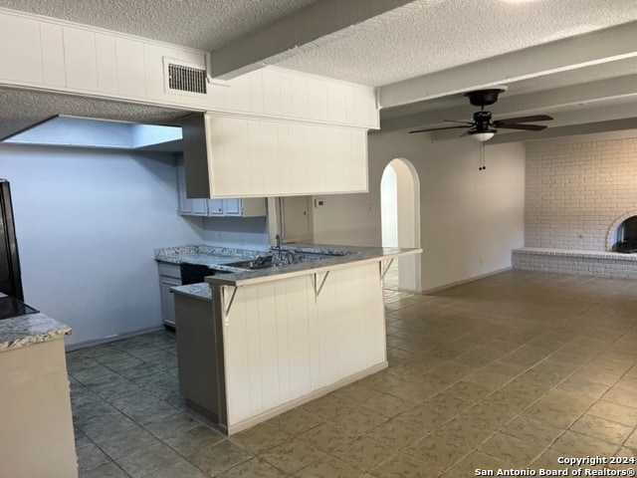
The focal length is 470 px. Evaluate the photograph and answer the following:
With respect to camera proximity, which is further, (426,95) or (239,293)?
(426,95)

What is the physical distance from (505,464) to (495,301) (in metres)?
4.14

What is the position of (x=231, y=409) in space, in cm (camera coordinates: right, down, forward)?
(-56, 110, 301)

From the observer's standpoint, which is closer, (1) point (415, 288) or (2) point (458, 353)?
(2) point (458, 353)

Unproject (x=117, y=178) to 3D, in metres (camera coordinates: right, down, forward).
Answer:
(-2.20, -0.66, 5.12)

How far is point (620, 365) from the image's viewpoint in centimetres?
393

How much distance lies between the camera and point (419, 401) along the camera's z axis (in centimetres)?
337

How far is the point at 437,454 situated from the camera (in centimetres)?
268

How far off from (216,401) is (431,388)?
1.63 metres

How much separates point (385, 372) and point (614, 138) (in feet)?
21.8

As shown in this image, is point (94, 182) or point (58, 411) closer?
point (58, 411)

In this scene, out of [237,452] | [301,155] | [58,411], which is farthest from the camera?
[301,155]

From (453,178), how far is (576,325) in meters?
3.06

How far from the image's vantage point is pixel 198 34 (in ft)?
8.45

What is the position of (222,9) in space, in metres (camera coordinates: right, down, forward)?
(-0.46, -1.10, 2.23)

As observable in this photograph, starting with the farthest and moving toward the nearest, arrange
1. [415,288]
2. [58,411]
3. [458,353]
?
[415,288] > [458,353] > [58,411]

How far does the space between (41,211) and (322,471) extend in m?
3.76

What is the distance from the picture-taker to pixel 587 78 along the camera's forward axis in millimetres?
4004

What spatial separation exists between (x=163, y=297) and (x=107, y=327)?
674 millimetres

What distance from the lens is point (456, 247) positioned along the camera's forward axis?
299 inches

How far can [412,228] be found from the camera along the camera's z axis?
22.8ft

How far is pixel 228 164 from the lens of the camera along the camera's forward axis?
310cm

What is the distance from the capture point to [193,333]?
327cm
